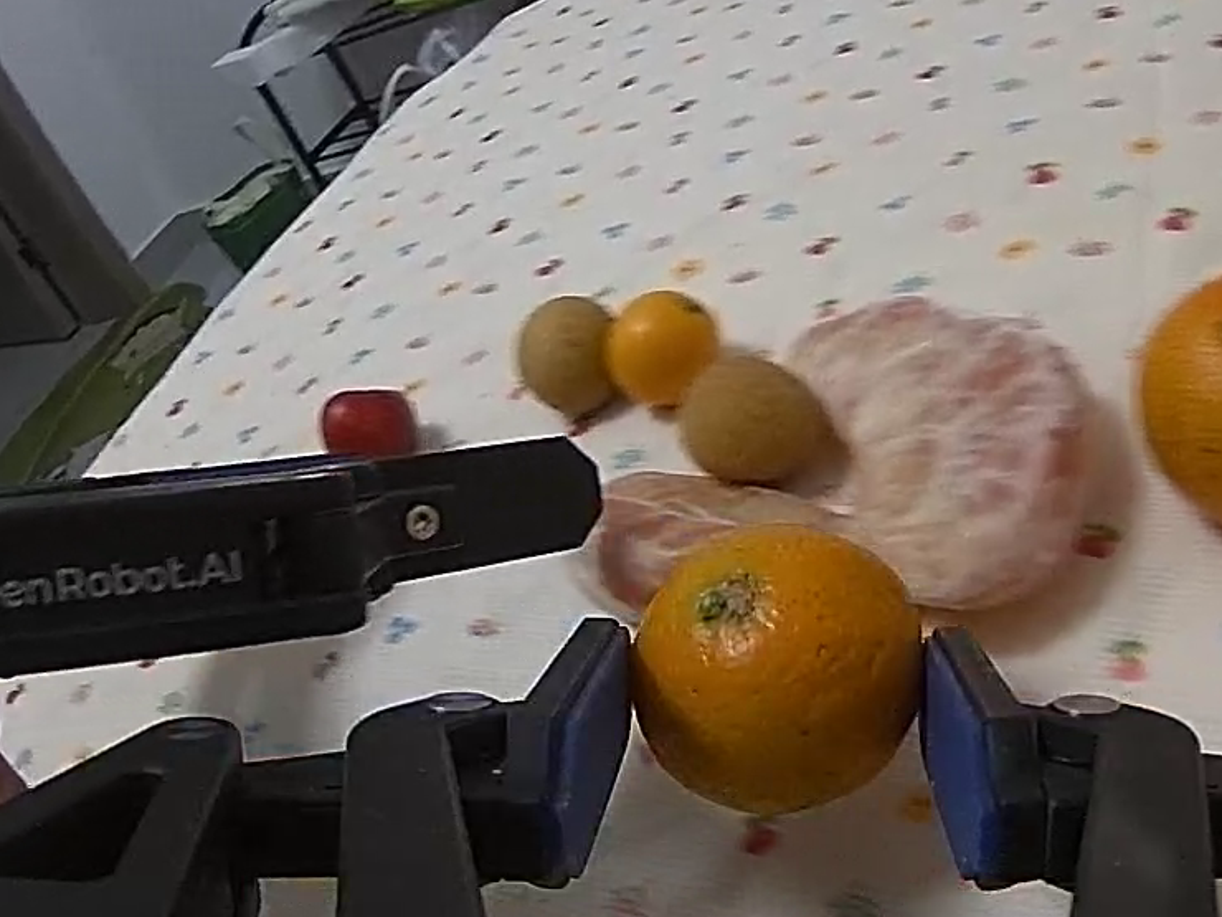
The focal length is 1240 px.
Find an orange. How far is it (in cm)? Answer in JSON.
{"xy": [778, 646], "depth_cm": 12.2}
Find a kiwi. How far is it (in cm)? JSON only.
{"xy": [750, 422], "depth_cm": 23.1}
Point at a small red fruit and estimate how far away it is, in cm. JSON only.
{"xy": [365, 422], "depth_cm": 28.3}
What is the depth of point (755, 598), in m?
0.125
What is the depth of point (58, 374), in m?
2.468
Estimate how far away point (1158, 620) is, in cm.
18.3
